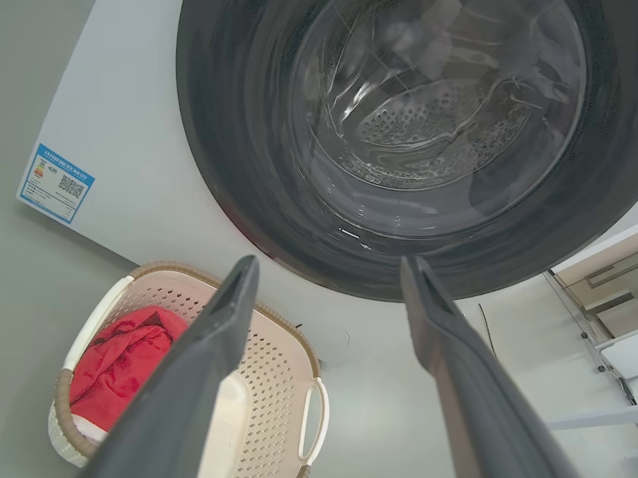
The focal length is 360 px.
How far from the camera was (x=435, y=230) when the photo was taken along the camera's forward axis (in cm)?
46.3

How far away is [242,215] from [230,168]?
5.9cm

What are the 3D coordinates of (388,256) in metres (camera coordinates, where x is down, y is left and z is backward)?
(0.024, -0.093, -0.469)

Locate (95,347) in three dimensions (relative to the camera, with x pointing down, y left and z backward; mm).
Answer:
(119, 244, -385)

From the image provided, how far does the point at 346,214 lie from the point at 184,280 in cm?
22.4

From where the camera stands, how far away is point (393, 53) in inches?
14.31

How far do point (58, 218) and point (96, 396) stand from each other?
10.93 inches

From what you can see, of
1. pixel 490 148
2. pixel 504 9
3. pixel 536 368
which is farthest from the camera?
pixel 536 368

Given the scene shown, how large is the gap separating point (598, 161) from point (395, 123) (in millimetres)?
216

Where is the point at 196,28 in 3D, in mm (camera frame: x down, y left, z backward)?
(-178, 103, -308)

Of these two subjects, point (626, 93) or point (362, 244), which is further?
point (362, 244)

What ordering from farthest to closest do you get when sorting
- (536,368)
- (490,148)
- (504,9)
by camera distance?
1. (536,368)
2. (490,148)
3. (504,9)

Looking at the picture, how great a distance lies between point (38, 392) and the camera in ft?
1.335

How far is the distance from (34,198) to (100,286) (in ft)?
0.483

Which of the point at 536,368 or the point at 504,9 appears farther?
the point at 536,368

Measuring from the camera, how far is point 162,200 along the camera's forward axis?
45.9cm

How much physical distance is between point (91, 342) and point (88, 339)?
4.3 centimetres

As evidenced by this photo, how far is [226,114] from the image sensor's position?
355 mm

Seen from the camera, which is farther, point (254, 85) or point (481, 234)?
point (481, 234)

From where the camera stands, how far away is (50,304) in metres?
0.469

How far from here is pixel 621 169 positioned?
356mm

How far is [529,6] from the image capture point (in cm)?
30.0

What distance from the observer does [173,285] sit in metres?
0.460
